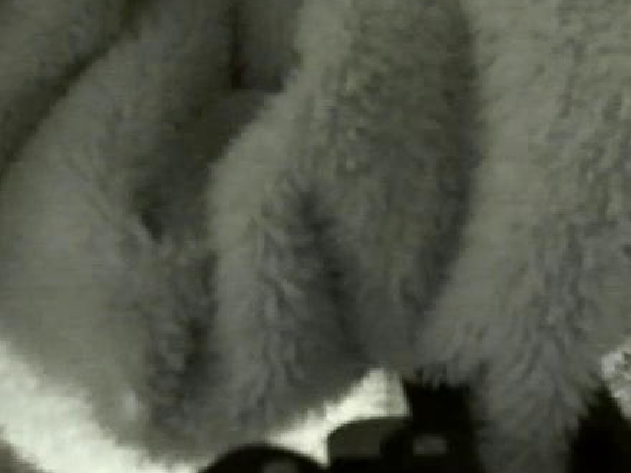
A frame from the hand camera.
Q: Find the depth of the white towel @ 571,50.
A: ~0.130 m.
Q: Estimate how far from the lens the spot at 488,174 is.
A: ~0.133 m.
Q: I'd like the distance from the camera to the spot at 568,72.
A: ~0.130 m.
